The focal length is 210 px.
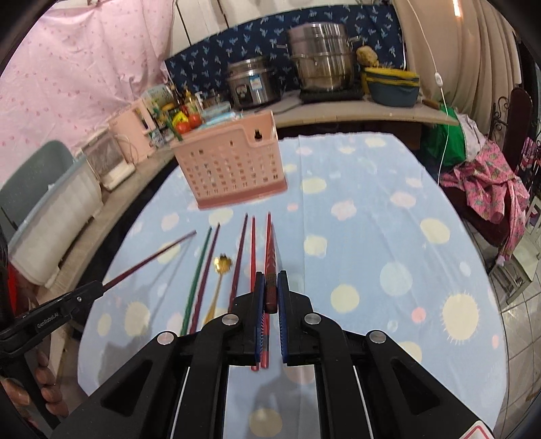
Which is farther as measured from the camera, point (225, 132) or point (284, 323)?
point (225, 132)

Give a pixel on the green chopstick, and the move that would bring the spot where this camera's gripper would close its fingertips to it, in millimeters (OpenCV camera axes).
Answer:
(196, 276), offset (-113, 37, 164)

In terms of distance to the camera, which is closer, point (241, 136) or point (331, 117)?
point (241, 136)

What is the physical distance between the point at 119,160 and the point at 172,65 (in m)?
0.857

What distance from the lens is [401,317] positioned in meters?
0.185

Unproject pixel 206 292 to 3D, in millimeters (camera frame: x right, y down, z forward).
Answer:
(-90, 91, 270)

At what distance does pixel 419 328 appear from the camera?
16.8cm

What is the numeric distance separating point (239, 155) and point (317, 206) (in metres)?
0.156

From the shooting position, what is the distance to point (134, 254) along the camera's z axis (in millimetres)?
362

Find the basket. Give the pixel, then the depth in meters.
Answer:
(233, 165), 0.348 meters

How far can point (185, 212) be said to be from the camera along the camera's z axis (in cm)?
41.1

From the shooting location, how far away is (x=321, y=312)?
0.218m

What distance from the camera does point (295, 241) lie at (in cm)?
29.9

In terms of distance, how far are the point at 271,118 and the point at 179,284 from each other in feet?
1.061

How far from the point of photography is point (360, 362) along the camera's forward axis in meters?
0.058

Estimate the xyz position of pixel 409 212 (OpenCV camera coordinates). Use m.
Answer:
(0.219, -0.024, 0.282)

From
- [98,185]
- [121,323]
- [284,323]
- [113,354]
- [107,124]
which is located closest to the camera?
[284,323]

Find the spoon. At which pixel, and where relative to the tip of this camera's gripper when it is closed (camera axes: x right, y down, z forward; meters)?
(221, 267), offset (-0.072, 0.020, 0.158)

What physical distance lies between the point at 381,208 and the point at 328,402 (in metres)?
0.318

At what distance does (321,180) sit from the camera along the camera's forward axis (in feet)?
1.283
